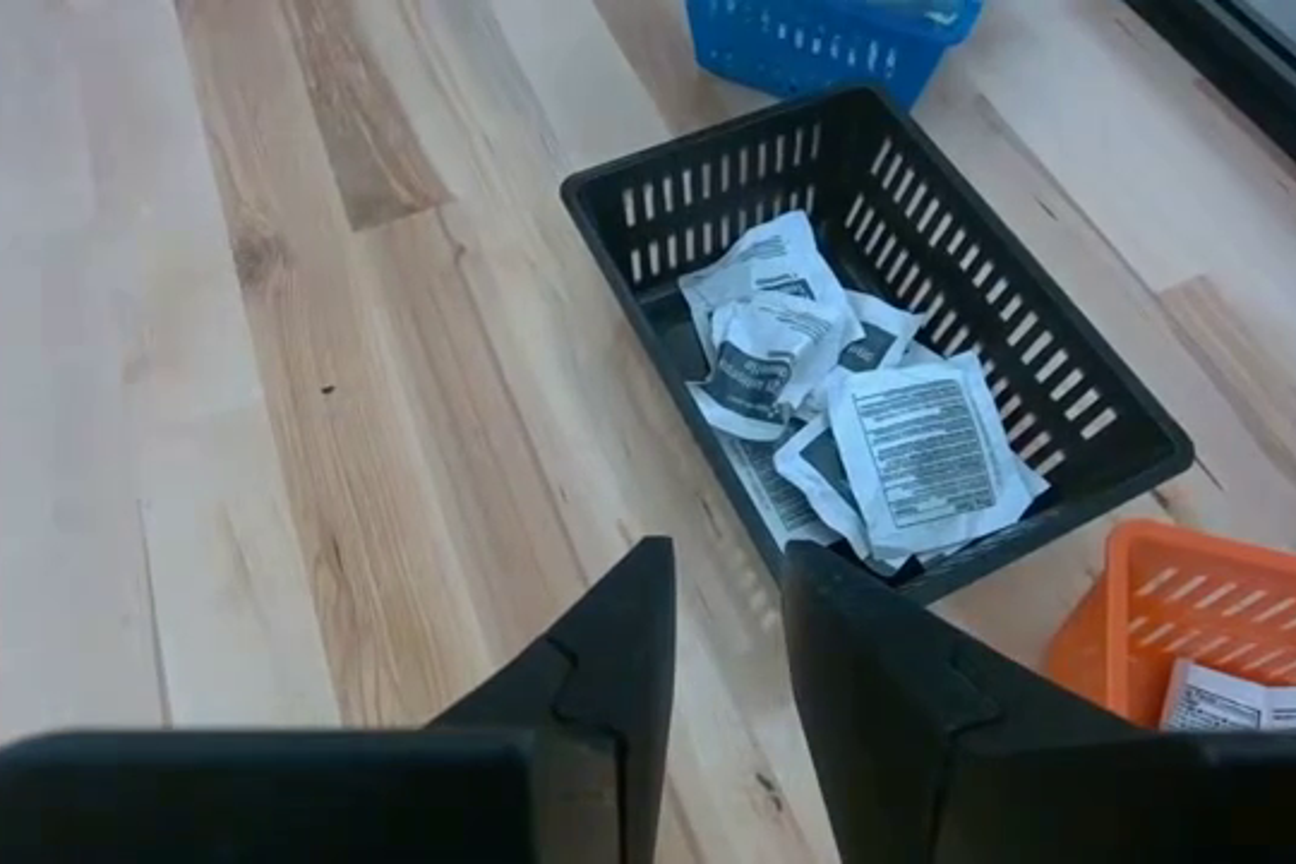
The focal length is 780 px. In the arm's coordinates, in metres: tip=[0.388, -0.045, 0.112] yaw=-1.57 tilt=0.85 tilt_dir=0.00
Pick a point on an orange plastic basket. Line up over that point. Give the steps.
Orange plastic basket: at (1256, 637)
Going straight down, the gripper lands at: (693, 707)
Gap right in the image: about 0.141 m
Gap up in the image: about 0.013 m
Image right, in the arm's axes = (cos(yaw), sin(yaw)) = (cos(-1.57), sin(-1.57)) = (0.001, -1.000)
Image up, in the arm's axes = (-sin(yaw), cos(yaw)) = (1.000, 0.001)
Move = gap right * image right + gap up * image up = 0.141 * (0.001, -1.000) + 0.013 * (1.000, 0.001) = (0.013, -0.141) m
New position = tip + move = (0.388, -0.045) + (0.013, -0.141) = (0.401, -0.186) m
Distance to move = sqrt(0.013^2 + (-0.141)^2) = 0.142 m
Already lined up (within 0.02 m)? 0.142 >= 0.02, so no
